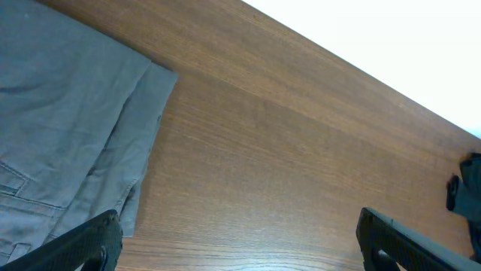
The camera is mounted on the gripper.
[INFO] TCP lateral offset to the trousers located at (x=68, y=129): 7 inches left
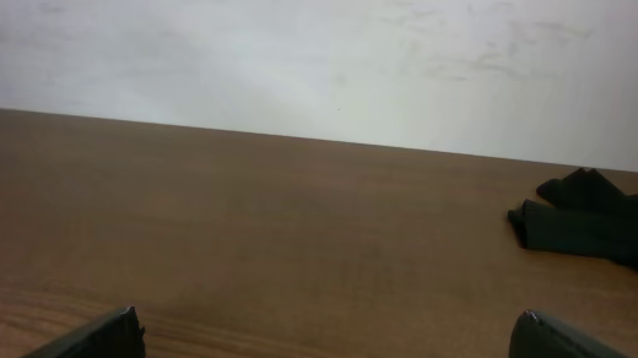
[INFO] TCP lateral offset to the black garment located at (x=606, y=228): 11 inches right
